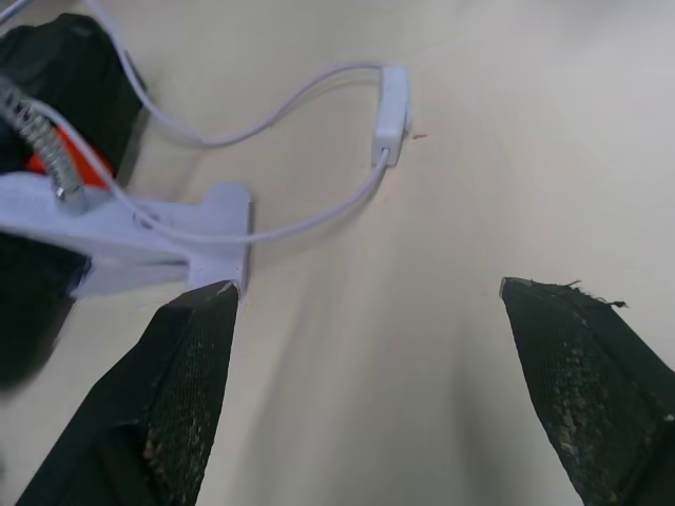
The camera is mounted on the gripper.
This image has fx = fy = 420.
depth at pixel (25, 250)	19.2 cm
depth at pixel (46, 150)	16.2 cm
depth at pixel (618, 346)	6.6 cm
